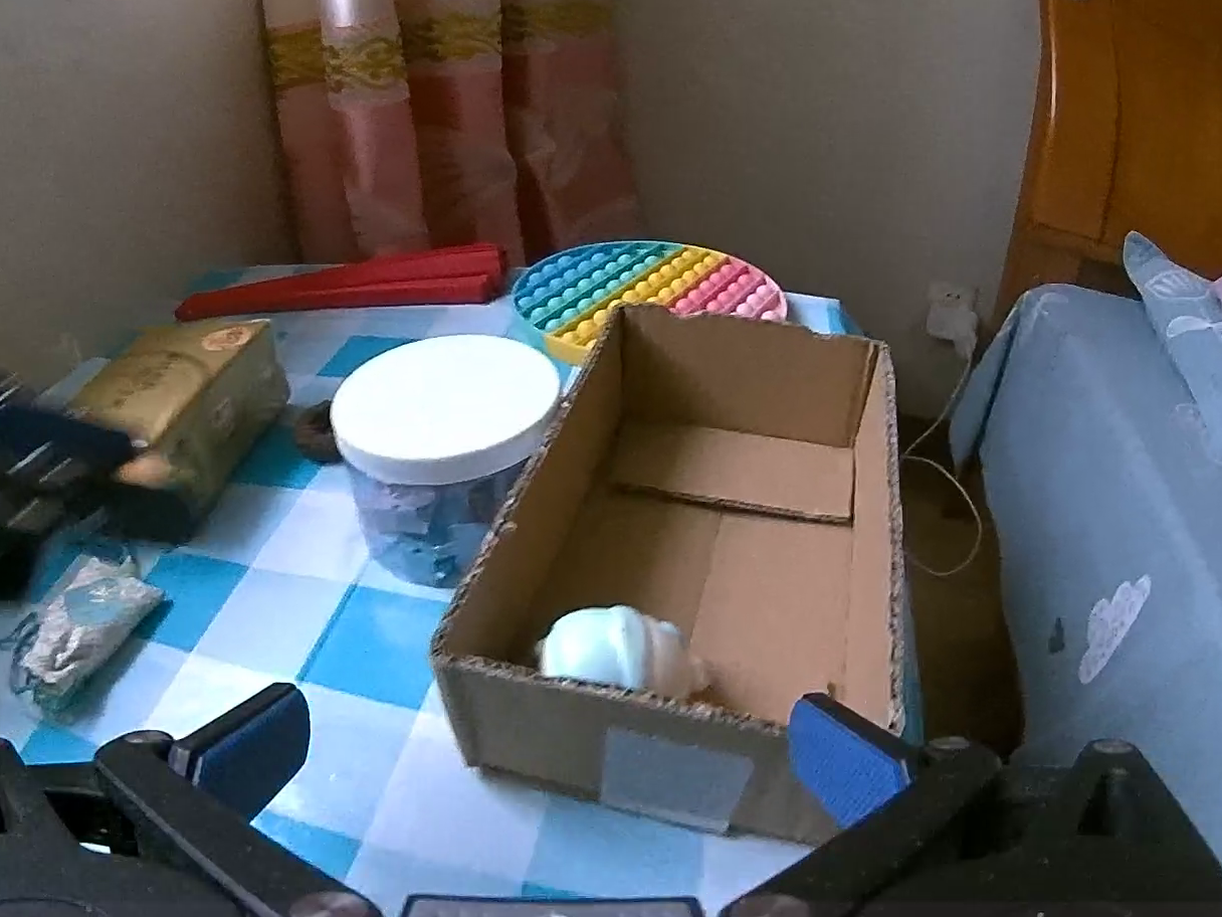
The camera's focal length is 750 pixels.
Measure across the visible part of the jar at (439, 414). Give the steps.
Physical size ≈ 10.8 cm
Endpoints: (366, 543), (484, 336)
Apparent size = √((484 - 366)² + (543 - 336)²) = 238 px
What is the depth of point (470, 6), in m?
0.589
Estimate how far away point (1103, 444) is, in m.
0.629
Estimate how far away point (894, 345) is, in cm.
120.3
